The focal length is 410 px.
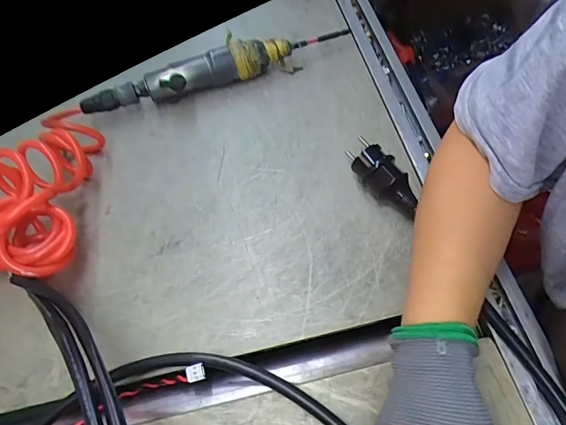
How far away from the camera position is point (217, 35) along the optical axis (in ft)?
1.66

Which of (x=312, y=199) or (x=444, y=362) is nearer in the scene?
(x=444, y=362)

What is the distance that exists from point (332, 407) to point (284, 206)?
0.612 feet

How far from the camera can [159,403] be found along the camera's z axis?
350mm

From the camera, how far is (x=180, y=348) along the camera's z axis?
35.2 centimetres

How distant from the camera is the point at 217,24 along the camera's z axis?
1.562 ft

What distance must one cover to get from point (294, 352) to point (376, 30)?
16.00 inches

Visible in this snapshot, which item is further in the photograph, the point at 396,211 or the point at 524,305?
the point at 396,211

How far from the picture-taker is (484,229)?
0.29 m

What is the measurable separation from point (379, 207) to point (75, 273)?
0.30 meters

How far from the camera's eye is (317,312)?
358 mm

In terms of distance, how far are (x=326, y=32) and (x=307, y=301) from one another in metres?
0.33

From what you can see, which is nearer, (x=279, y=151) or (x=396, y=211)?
(x=396, y=211)

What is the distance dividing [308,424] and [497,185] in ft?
0.75

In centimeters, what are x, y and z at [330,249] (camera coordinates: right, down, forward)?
(4.5, 3.5, 38.3)

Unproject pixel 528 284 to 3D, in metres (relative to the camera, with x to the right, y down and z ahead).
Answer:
(0.287, 0.085, 0.471)

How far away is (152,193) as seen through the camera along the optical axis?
0.43m

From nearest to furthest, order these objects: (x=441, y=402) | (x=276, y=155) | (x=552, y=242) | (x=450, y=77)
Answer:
(x=441, y=402)
(x=552, y=242)
(x=276, y=155)
(x=450, y=77)

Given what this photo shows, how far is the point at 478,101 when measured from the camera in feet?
0.99

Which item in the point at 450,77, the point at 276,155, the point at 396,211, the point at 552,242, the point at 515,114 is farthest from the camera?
the point at 450,77

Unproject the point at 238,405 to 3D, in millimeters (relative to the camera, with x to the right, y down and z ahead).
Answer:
(-36, 155, 326)

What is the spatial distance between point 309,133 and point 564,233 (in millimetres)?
258

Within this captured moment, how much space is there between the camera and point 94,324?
0.37 m
